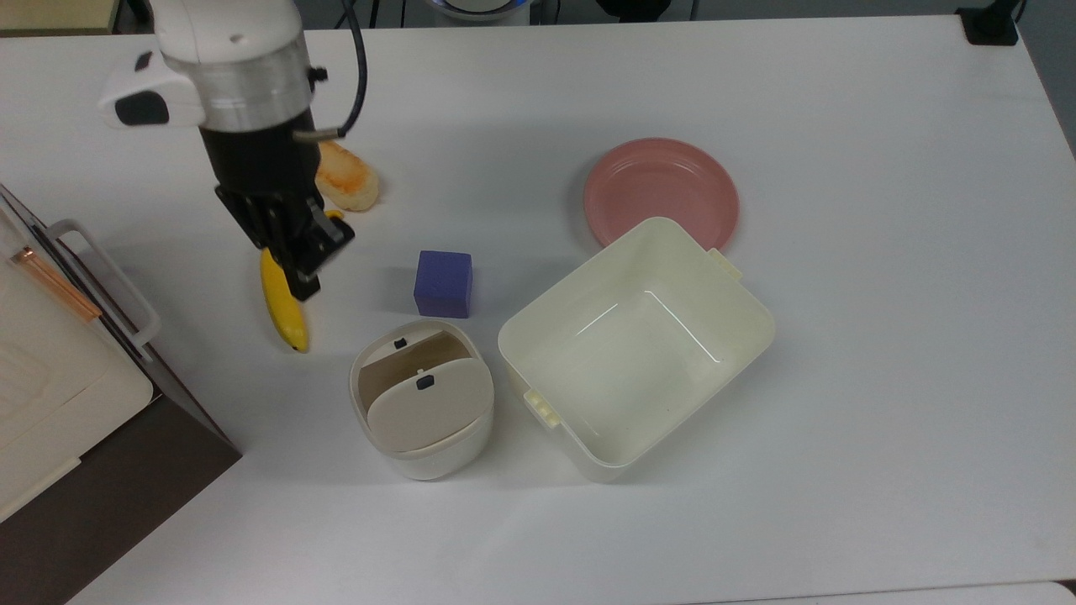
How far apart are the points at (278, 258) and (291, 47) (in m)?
0.191
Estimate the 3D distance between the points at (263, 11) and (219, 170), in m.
0.122
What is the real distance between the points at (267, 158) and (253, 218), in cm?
8.7
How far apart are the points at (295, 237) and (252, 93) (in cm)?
13.4
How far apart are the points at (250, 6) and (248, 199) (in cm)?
16.2
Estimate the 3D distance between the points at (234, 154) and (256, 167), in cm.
1.6
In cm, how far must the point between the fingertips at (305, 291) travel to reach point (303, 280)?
2.8
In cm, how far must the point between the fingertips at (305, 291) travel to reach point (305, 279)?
3.0
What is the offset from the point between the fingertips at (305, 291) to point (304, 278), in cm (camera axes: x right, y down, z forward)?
0.8, -1.0, -2.8
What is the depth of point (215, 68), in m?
0.441
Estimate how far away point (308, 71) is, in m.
0.489
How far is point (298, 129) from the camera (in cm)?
50.4
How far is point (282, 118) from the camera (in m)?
0.479
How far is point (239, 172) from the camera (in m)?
0.503
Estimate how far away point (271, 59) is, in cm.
45.2
